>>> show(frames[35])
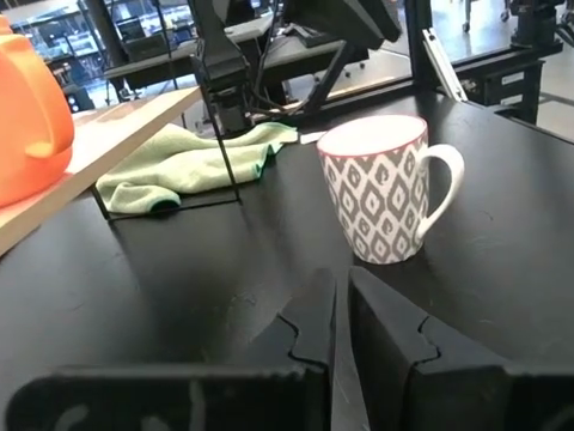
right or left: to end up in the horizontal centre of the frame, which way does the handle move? left
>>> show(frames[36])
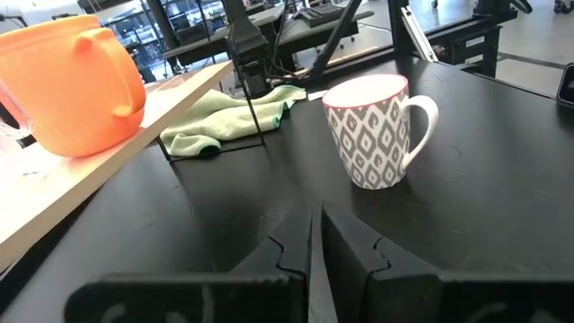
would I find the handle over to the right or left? right
